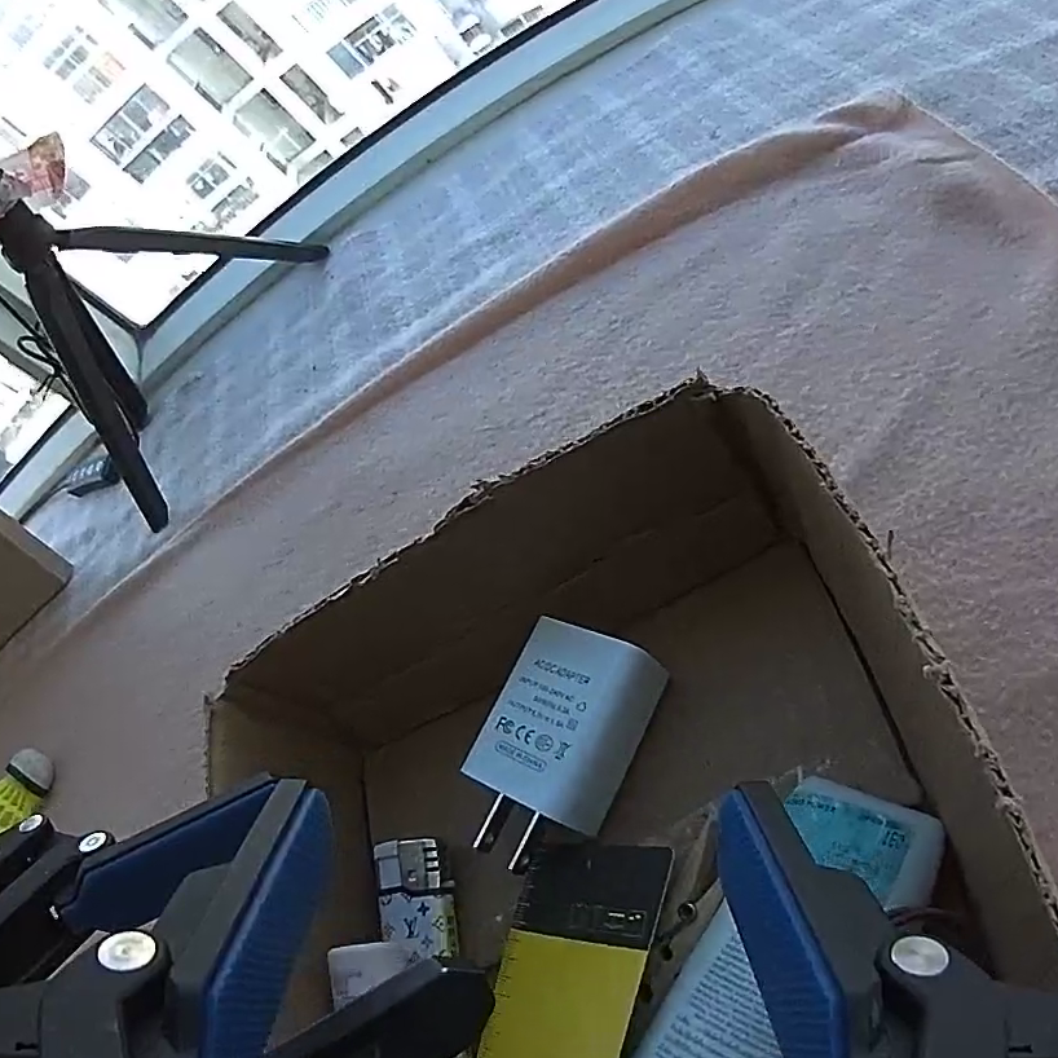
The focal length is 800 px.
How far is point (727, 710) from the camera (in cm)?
19.5
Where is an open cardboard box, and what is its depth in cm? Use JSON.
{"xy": [453, 520], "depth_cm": 18.8}
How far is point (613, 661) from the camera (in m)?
0.19
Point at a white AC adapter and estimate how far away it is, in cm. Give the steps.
Location: (564, 727)
Opposite edges: (488, 715), (623, 778)
Span in pixels = √((623 - 488)² + (778 - 715)²) = 149 px
Actual span ≈ 3.7 cm
Depth = focal length × actual span / span in pixels = 800 × 3.7 / 149 = 19.9 cm
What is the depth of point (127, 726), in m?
0.35
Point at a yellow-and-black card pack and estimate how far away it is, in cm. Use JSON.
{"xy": [554, 1039], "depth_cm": 16.1}
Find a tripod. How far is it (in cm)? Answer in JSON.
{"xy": [83, 344], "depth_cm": 37.3}
